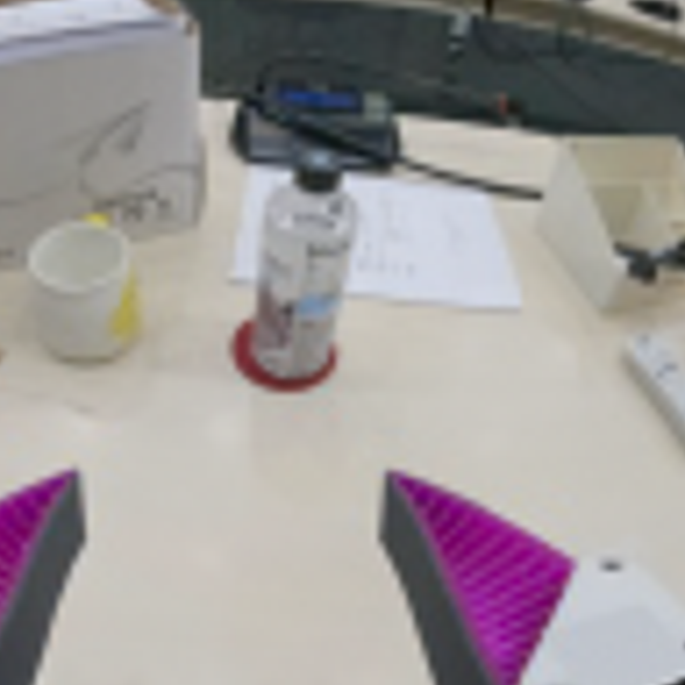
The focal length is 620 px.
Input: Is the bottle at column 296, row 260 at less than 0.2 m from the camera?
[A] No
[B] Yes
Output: [A]
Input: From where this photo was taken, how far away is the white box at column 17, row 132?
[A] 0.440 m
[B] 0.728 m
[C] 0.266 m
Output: [A]
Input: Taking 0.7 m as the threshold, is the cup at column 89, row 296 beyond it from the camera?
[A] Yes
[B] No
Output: [B]
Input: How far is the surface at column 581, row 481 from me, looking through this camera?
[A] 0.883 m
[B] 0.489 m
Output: [B]
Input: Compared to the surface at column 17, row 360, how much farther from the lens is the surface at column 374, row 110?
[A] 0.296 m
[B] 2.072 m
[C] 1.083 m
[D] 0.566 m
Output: [A]
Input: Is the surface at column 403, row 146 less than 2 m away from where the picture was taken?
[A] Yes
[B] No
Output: [A]
